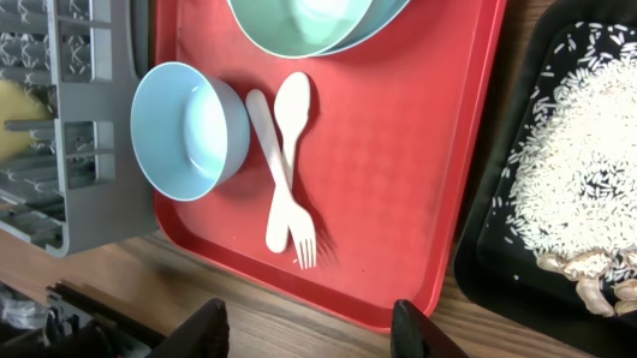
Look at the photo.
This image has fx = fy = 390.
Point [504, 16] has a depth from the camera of twenty-four centimetres.
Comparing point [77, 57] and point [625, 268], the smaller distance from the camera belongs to point [625, 268].
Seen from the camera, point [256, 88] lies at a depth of thirty-four centimetres.
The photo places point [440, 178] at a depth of twenty-eight centimetres.
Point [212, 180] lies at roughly thirty-seven centimetres from the camera.
